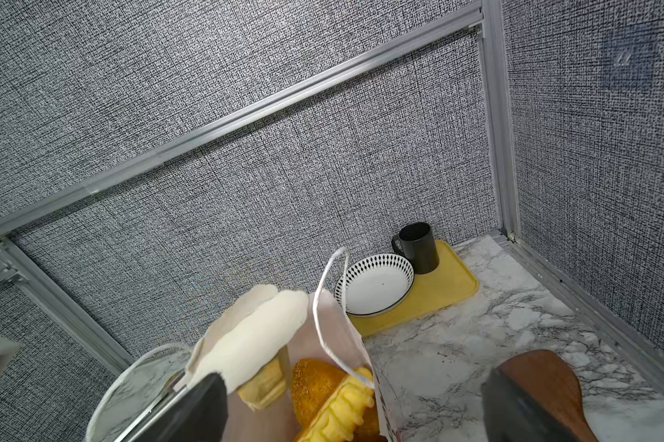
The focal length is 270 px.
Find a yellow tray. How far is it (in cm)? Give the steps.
Location: (447, 285)
Edge pixels: (380, 331), (462, 261)
Size in pixels = sqrt((462 - 380)^2 + (331 - 261)^2) = 108 px
Real size: about 26.6 cm
Distance = focal length * real size / size in pixels = 270 * 26.6 / 108 = 66.5 cm
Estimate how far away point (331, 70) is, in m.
0.561
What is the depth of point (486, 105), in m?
0.636
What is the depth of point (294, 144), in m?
0.639
